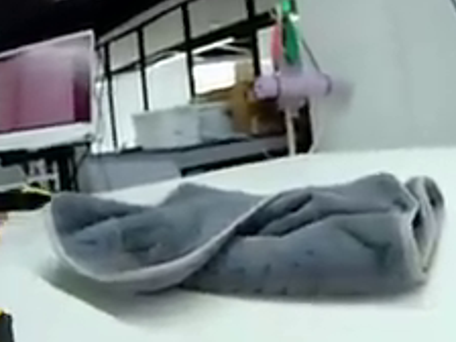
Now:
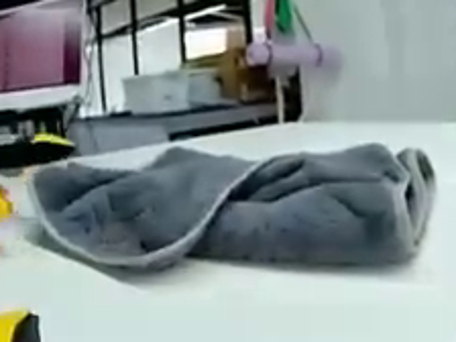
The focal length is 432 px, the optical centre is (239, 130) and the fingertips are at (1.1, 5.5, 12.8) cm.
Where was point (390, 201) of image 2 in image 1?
[398, 230]
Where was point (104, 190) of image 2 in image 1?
[117, 223]
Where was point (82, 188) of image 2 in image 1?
[96, 217]
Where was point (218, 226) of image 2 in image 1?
[228, 261]
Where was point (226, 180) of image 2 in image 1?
[236, 213]
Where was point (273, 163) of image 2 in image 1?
[281, 198]
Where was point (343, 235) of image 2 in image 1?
[352, 266]
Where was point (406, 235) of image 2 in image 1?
[413, 263]
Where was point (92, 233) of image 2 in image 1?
[102, 258]
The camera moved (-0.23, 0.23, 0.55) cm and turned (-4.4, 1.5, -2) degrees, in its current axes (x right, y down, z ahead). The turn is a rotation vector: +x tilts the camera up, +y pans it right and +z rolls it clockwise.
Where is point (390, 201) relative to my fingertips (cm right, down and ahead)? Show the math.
In image 1: (398, 230)
Lens distortion: too large to triangulate
Depth by eye: about 22.9 cm
Right of the camera: about 8.5 cm
Down from the camera: about 4.0 cm
From the fingertips = (right, down, depth) - fingertips = (8.5, 4.0, 22.9) - (1.1, 5.5, 12.8) = (7.4, -1.5, 10.1) cm
Between the fingers? no
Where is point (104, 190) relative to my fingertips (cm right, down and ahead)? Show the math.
In image 1: (117, 223)
Lens distortion: small
Corrected for the turn = (117, 223) rotated by (4.4, -1.5, 2) degrees = (104, 185)
Parallax in y = 185 - 190 = -5 px, too small to triangulate
Depth by eye: about 32.1 cm
Right of the camera: about -10.4 cm
Down from the camera: about 4.6 cm
From the fingertips = (right, down, depth) - fingertips = (-10.4, 4.6, 32.1) - (1.1, 5.5, 12.8) = (-11.5, -0.9, 19.3) cm
Between the fingers? no
